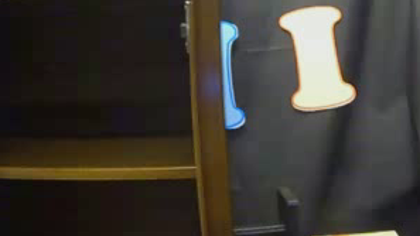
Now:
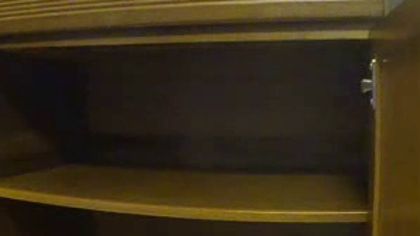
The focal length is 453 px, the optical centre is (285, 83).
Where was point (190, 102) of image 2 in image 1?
[48, 73]
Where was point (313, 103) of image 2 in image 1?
[171, 69]
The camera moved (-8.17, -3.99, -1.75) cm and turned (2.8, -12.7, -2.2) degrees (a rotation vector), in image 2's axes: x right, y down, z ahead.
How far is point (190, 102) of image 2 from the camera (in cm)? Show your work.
Match in image 1: (48, 73)
Lens distortion: too large to triangulate
Estimated depth ~ 90.9 cm
